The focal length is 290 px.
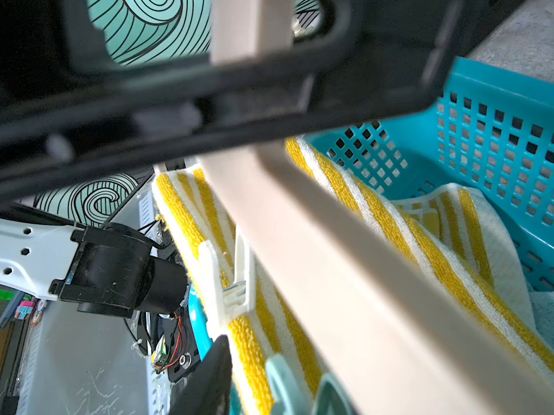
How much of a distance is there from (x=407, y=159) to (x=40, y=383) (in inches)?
28.46

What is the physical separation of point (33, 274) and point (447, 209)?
0.377 m

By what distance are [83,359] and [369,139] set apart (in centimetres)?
56.4

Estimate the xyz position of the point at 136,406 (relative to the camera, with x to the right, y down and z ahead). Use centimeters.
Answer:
(-17.9, 23.7, 38.9)

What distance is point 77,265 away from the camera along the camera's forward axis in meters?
0.296

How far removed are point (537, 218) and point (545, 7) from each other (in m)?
0.212

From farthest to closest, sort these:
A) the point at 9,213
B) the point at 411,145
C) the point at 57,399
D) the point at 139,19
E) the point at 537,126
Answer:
the point at 57,399
the point at 139,19
the point at 9,213
the point at 411,145
the point at 537,126

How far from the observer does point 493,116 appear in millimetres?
178

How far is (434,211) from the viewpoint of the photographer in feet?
0.826

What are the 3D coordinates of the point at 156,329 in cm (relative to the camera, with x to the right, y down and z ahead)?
(-16.6, 15.6, 41.2)

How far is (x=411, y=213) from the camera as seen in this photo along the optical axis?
0.264 meters

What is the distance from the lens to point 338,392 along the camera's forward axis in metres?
0.070

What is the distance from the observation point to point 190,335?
369 millimetres

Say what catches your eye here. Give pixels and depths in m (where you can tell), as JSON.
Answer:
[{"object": "yellow-and-white striped towel", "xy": [250, 346], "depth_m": 0.114}, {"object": "wooden hanger", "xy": [375, 311]}, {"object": "white clothespin", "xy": [212, 286], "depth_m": 0.112}, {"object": "pale teal clothespin", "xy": [286, 395]}]

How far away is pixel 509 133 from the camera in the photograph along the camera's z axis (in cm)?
17.6

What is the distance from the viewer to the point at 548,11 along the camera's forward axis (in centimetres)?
26.0

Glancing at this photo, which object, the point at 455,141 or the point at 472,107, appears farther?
the point at 455,141

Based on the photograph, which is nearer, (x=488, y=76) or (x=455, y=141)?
(x=488, y=76)
